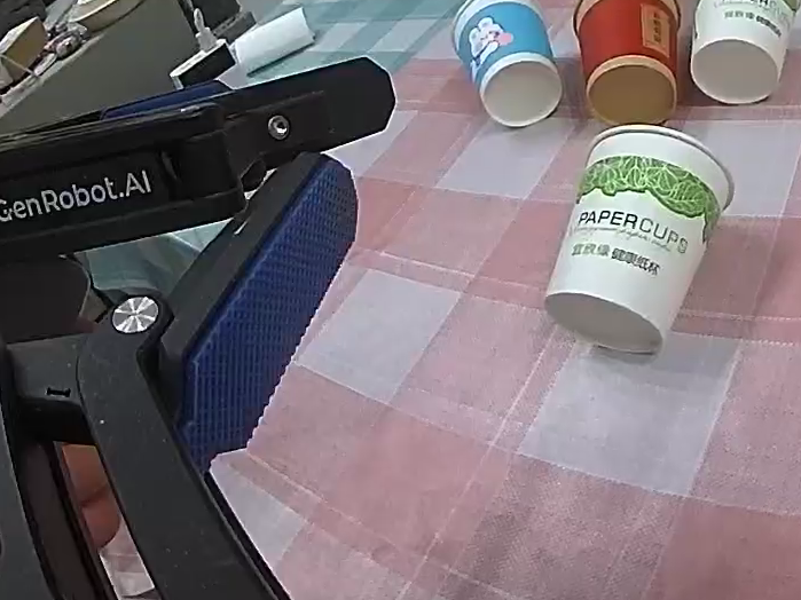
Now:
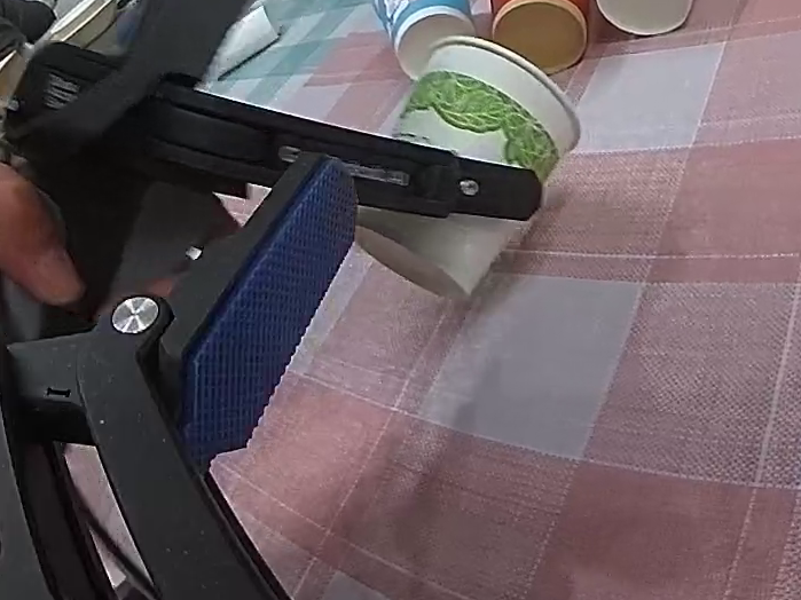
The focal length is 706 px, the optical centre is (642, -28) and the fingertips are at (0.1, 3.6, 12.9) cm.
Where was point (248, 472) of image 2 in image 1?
[332, 497]
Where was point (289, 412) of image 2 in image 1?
[377, 442]
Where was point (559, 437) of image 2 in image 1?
[667, 477]
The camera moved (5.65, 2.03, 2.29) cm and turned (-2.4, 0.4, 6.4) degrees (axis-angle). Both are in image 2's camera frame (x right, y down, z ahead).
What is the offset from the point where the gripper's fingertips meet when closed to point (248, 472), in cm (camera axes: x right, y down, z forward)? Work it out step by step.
Same point in image 1: (332, 497)
Lens distortion: too large to triangulate
Depth ≈ 21.1 cm
Right of the camera ≈ -17.1 cm
Down from the camera ≈ 21.7 cm
From the fingertips = (right, down, depth) - fingertips = (-17.1, 21.7, 21.1) - (0.1, 3.6, 12.9) = (-17.2, 18.1, 8.2) cm
Between the fingers? no
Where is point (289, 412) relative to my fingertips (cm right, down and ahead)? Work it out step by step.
Same point in image 1: (377, 442)
Lens distortion: too large to triangulate
Depth ≈ 23.9 cm
Right of the camera ≈ -15.7 cm
Down from the camera ≈ 19.6 cm
From the fingertips = (right, down, depth) - fingertips = (-15.7, 19.6, 23.9) - (0.1, 3.6, 12.9) = (-15.8, 16.0, 11.0) cm
Between the fingers? no
